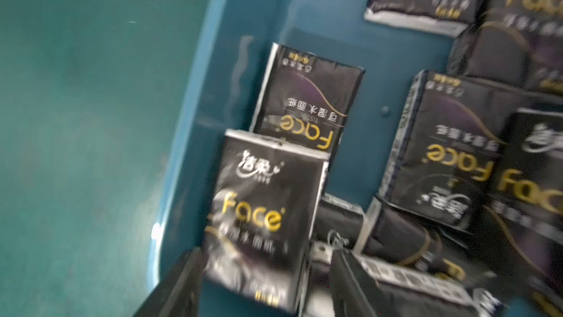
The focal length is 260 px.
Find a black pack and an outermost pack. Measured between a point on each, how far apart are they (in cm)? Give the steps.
Black pack: pixel (270, 179), depth: about 10.9 cm
Outermost pack: pixel (529, 47), depth: about 11.3 cm
Offset across the image: about 12.5 cm
Depth offset = 11.3 - 10.9 = 0.4 cm
Straight-line distance = sqrt(offset across the image^2 + depth offset^2) = sqrt(12.5^2 + 0.4^2) = 12.5 cm
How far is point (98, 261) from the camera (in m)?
0.183
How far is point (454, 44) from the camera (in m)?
0.135
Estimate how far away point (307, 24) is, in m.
0.151
